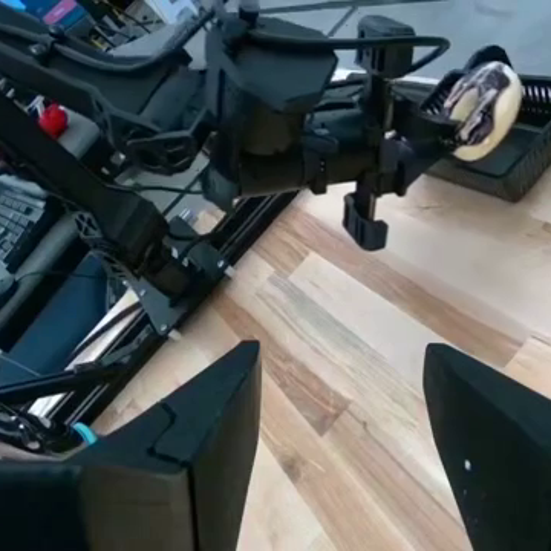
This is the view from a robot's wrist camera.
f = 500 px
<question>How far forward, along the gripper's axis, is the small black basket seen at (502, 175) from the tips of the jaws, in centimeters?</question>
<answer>about 33.2 centimeters</answer>
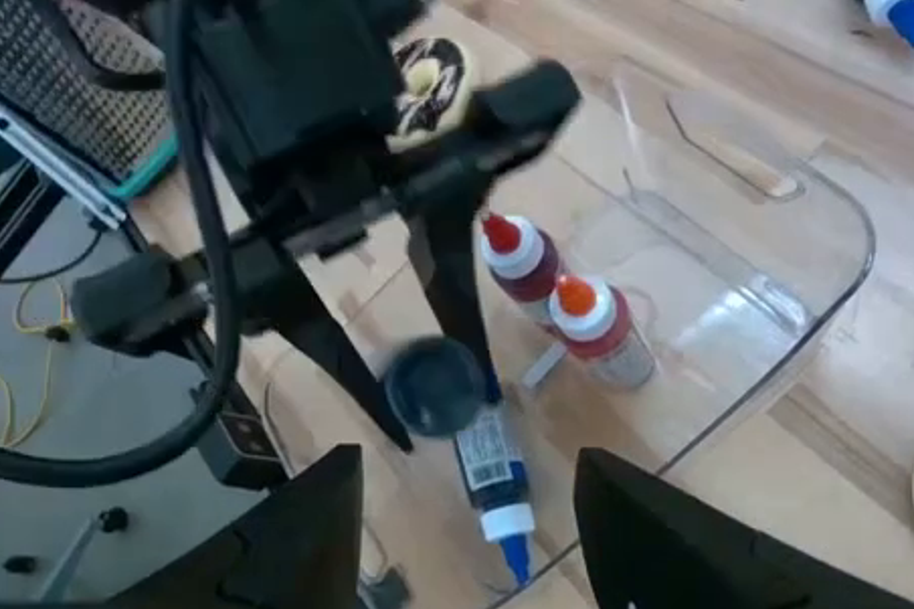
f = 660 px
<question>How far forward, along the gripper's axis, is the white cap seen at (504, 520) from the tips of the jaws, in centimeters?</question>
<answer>about 20.1 centimeters</answer>
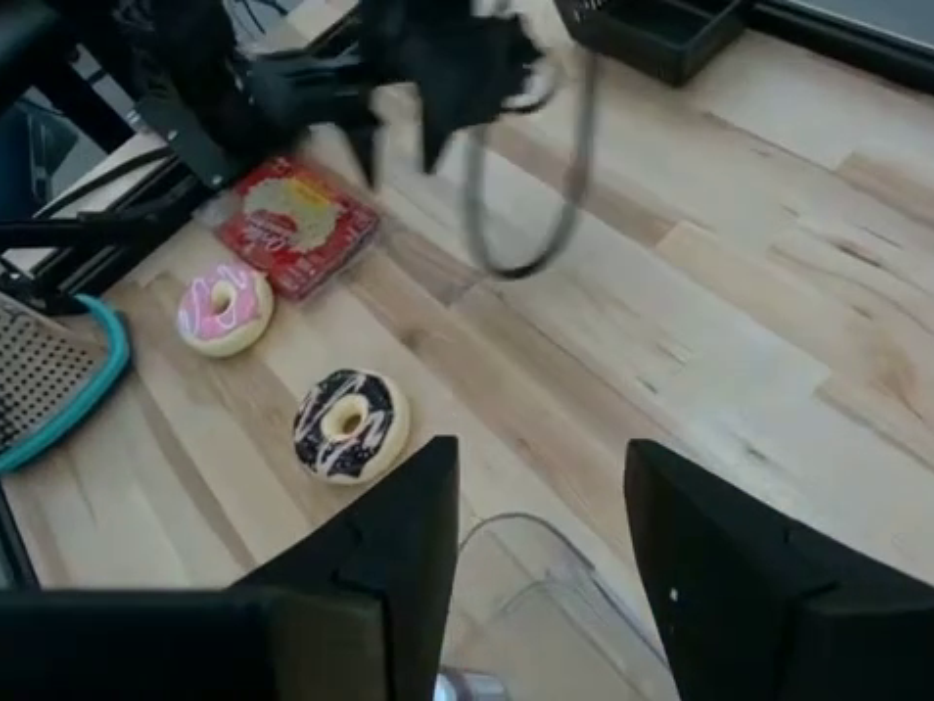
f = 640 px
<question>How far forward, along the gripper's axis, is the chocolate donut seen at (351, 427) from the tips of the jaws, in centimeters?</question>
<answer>about 29.4 centimeters</answer>
